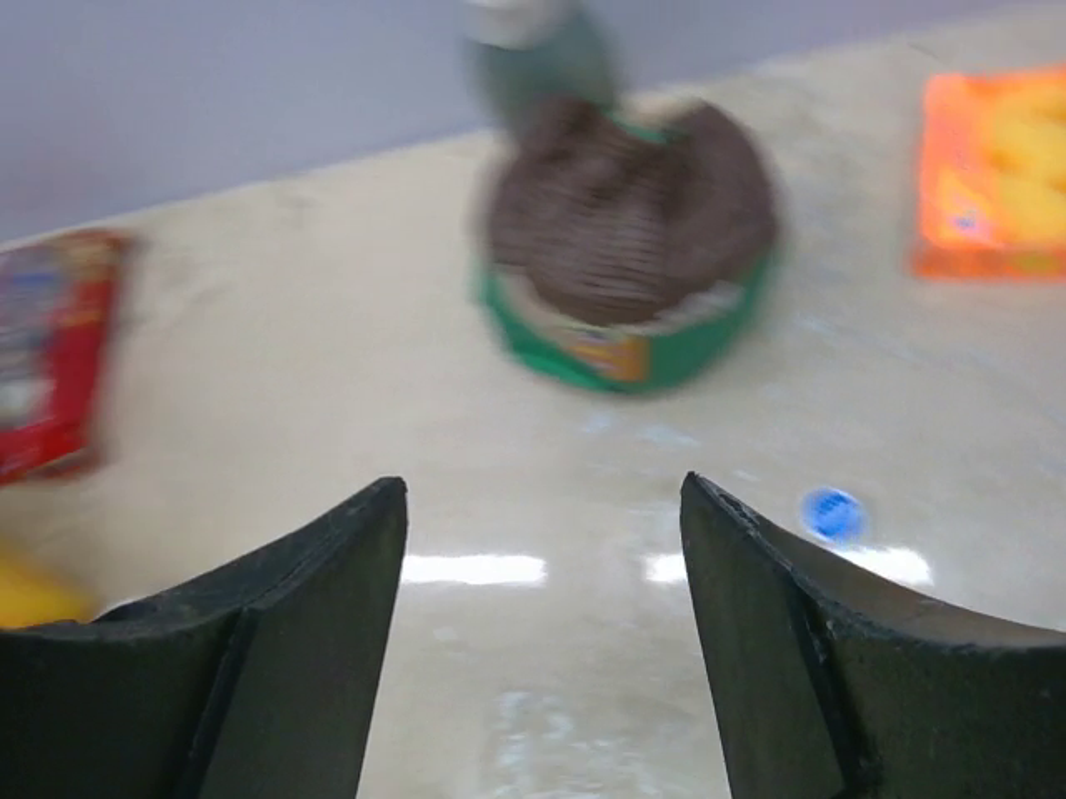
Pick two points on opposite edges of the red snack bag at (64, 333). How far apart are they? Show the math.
True span ≈ 20.8 cm
Endpoints: (64, 235), (64, 473)
Span in pixels = 473 - 235 = 238 px
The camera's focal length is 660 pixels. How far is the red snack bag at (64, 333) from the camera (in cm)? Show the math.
Depth = focal length · true span / span in pixels = 660 · 20.8 / 238 = 57.7 cm
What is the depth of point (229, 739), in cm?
6.8
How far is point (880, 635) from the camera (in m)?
0.062
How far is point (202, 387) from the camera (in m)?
0.527
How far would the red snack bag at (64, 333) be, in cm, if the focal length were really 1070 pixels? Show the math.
Depth = focal length · true span / span in pixels = 1070 · 20.8 / 238 = 93.5 cm
